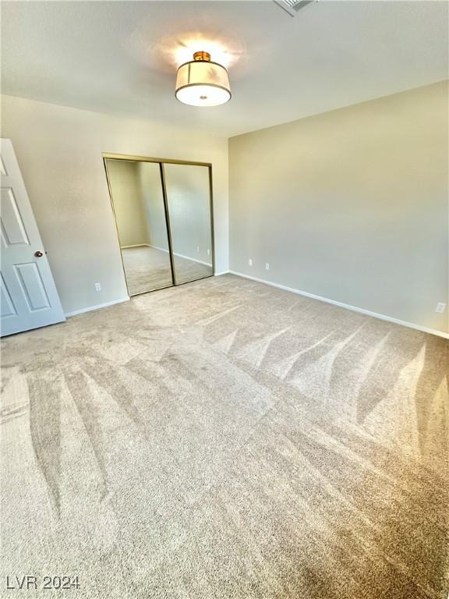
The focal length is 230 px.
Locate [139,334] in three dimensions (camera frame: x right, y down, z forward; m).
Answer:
(-0.99, 0.41, 2.70)

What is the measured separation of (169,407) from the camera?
5.77ft

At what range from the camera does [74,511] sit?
1.17 meters

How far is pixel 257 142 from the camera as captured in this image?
3695 millimetres

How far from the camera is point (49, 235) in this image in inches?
110

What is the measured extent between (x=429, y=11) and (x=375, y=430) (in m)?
2.51

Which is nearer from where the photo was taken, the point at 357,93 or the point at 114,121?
the point at 357,93

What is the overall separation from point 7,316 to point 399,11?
13.4 feet

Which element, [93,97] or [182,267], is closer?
[93,97]

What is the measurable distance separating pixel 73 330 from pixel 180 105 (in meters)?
2.86

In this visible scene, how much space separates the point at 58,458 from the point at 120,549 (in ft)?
2.23

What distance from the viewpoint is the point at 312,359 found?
89.3 inches

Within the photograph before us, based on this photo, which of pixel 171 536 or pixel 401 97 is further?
pixel 401 97

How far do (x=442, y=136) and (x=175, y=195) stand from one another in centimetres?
330

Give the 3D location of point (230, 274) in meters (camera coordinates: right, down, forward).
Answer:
(0.12, -0.51, 4.77)

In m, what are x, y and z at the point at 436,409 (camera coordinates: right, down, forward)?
(1.58, 0.82, 1.72)

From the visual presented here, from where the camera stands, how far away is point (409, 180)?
8.07 ft

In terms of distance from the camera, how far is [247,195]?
4102mm

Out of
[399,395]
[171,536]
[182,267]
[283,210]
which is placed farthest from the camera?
[182,267]

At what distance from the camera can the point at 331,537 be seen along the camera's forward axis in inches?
42.6

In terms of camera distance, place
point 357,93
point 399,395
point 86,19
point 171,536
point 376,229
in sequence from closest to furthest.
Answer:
point 171,536 < point 86,19 < point 399,395 < point 357,93 < point 376,229

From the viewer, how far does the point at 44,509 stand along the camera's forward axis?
1.18 m

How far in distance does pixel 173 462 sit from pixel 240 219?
3.91 meters
